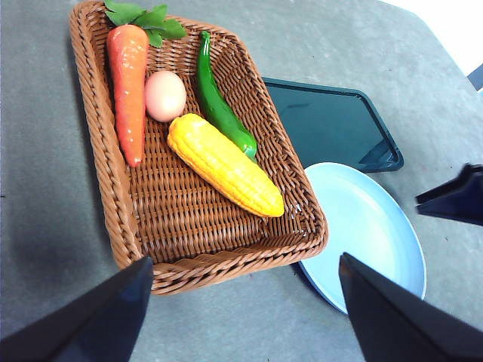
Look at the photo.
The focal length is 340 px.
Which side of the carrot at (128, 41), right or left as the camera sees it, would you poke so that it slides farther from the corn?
right
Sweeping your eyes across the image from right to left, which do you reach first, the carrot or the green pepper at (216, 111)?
the green pepper
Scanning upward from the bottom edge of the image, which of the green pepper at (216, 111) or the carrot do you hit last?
the carrot
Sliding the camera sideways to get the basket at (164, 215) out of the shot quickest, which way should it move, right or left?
right
